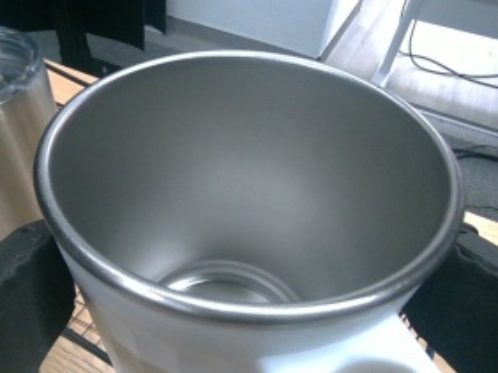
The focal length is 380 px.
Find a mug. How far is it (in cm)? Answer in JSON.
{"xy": [248, 184], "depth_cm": 12.6}
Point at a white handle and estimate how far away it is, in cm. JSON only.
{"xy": [380, 352], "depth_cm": 5.8}
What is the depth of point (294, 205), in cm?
12.2
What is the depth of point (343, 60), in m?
1.731
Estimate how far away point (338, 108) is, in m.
0.099
